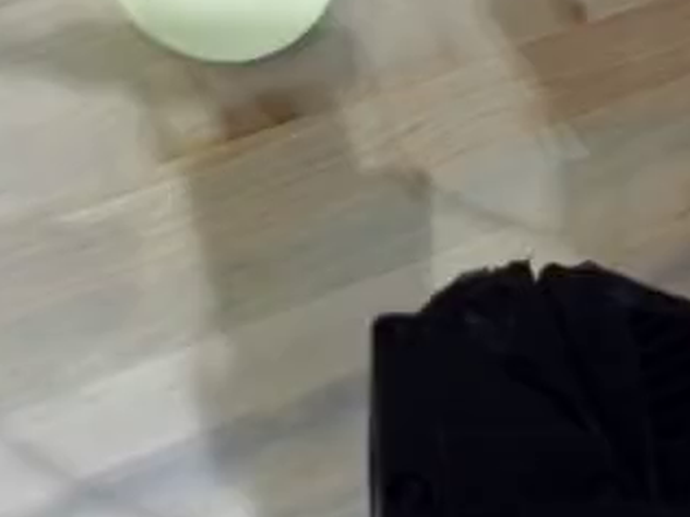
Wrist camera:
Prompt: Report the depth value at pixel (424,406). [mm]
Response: 144 mm

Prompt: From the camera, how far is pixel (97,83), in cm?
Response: 37.6 cm

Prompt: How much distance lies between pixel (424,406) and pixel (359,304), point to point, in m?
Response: 0.278 m

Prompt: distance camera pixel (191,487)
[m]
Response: 0.420 m

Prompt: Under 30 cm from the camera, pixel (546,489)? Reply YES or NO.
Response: YES

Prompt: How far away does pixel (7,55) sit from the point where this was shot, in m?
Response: 0.365 m

